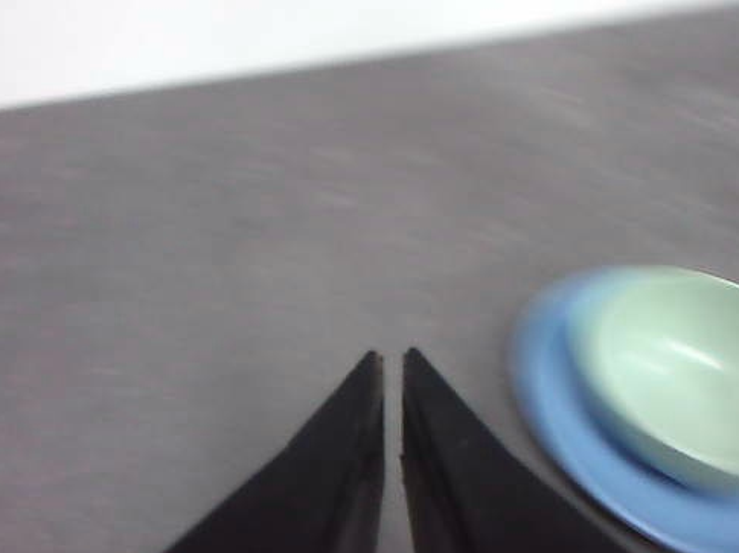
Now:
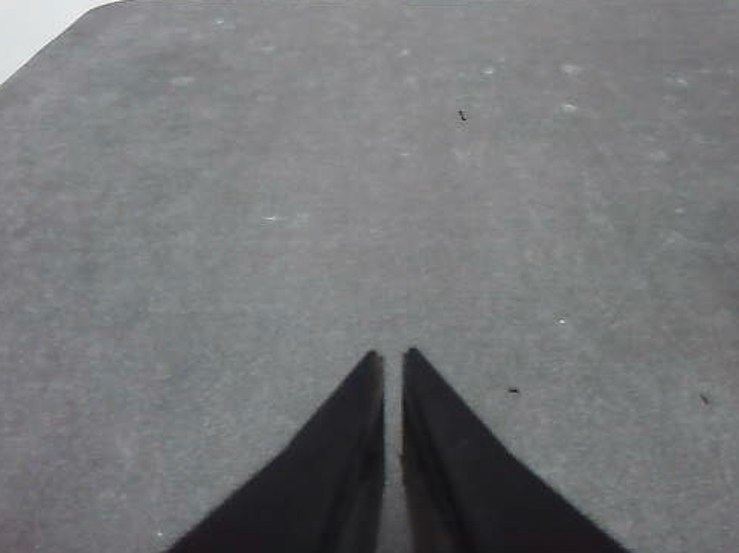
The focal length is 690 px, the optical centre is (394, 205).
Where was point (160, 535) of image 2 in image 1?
out of view
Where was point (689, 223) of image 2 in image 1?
[412, 301]
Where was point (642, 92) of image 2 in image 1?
[379, 172]
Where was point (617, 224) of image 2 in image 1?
[362, 314]
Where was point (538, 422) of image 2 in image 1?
hidden
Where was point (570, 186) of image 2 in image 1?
[327, 283]
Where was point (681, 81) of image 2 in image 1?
[409, 154]
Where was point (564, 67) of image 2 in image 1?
[318, 154]
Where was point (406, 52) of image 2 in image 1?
[181, 157]
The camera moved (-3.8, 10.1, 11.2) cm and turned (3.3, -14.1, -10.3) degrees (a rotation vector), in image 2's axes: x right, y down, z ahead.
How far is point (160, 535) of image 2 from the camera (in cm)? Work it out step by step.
Same point in image 1: out of view, so can't triangulate
Depth by eye ≈ 22.4 cm
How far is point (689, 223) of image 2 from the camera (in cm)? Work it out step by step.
Same point in image 1: (412, 301)
Lens distortion: small
Without the rotation = (412, 301) rotated by (-3.3, 14.1, 10.3) degrees = (564, 363)
Disparity in y = 363 − 223 = 140 px
Pixels from centre = 363 − 205 = 158 px
Depth = (focal length × move down − pixels from centre × move ahead) ÷ disparity = (690 × 10.1 − 158 × 11.2) ÷ 140 = (6969 − 1769.6) ÷ 140 = 5199.4 ÷ 140 = 37.1 cm
